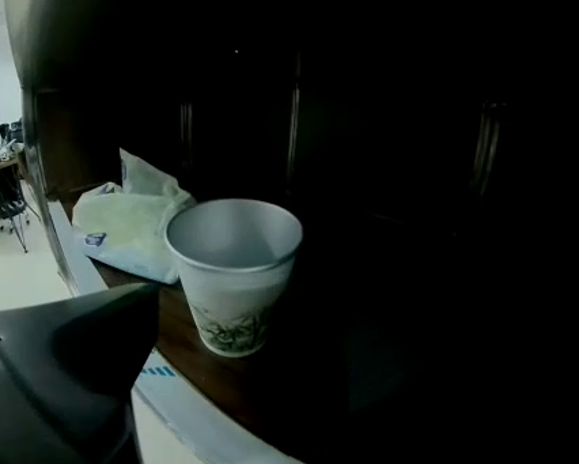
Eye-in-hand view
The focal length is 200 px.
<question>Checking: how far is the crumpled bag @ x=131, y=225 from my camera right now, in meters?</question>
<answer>0.158</answer>
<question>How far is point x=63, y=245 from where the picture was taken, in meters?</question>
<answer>0.162</answer>
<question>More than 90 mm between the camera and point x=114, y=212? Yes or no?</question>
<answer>Yes.</answer>
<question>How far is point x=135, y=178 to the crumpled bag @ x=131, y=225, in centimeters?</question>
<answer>4.9</answer>
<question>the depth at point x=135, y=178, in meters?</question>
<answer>0.165</answer>
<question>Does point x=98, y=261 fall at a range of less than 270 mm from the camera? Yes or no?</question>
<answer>Yes.</answer>
